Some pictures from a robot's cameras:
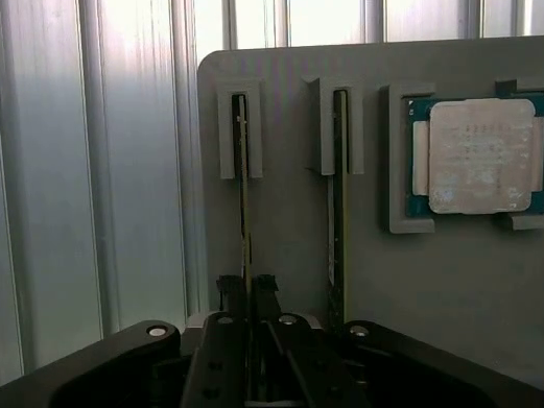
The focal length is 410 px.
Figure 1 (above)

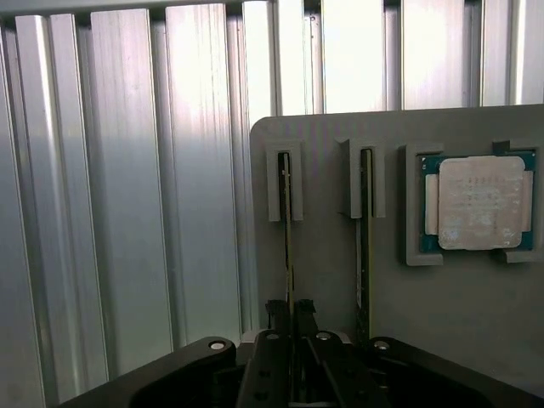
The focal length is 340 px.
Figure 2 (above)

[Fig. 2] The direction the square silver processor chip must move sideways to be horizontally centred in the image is left.
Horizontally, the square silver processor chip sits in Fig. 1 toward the right.
